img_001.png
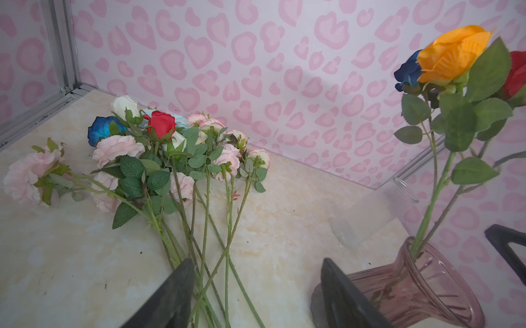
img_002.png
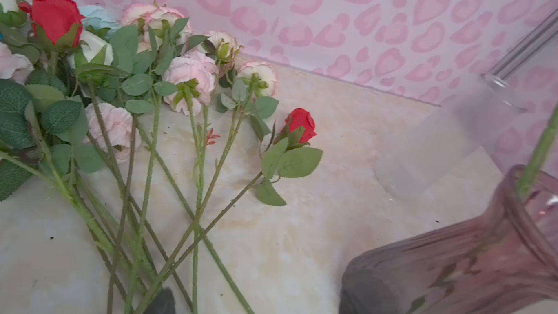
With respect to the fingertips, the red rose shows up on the left side of the frame.
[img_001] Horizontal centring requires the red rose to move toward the right.
